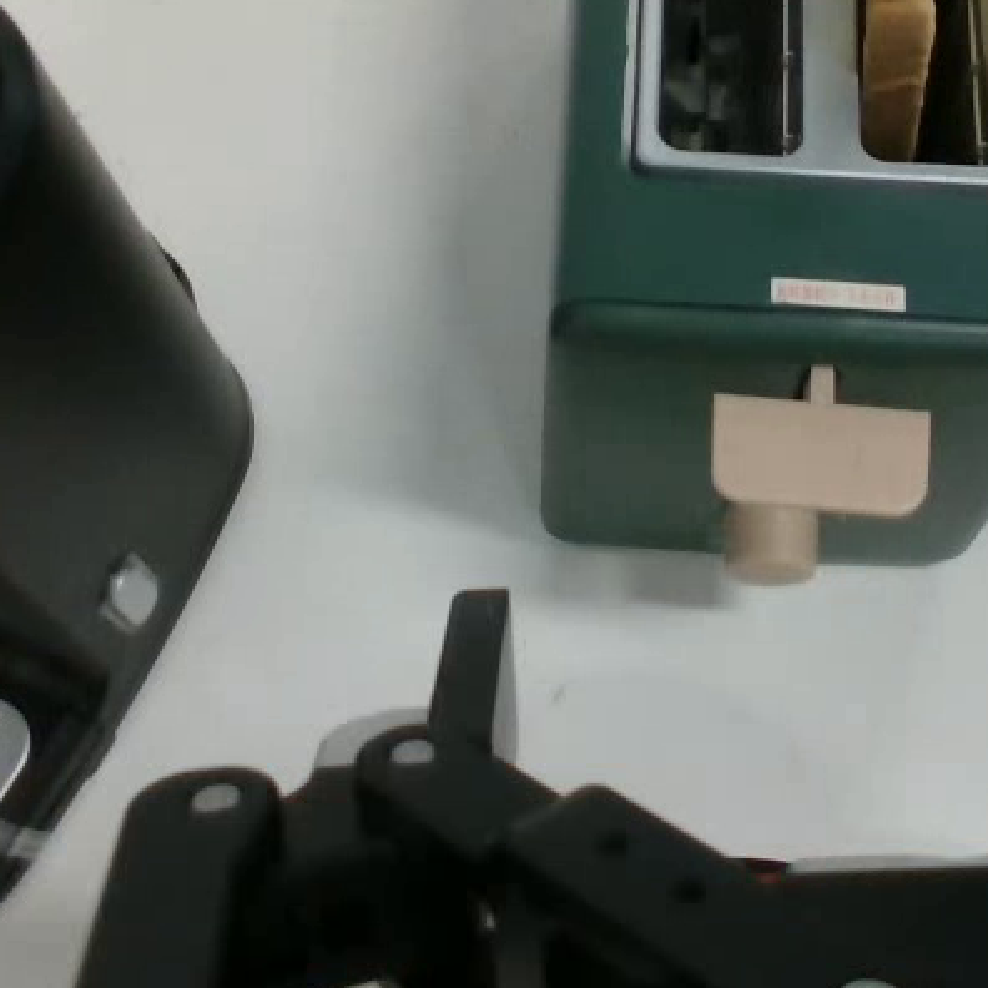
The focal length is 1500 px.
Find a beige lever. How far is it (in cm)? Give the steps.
Position in the image: (794, 462)
Opposite edges: (712, 475), (926, 475)
Size in the image = 926 - 712 = 214 px
True size ≈ 4.7 cm
Distance from the camera = focal length · true size / size in the image = 1500 · 4.7 / 214 = 32.9 cm
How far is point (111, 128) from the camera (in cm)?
53.8
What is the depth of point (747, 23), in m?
0.438
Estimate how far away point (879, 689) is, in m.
0.465
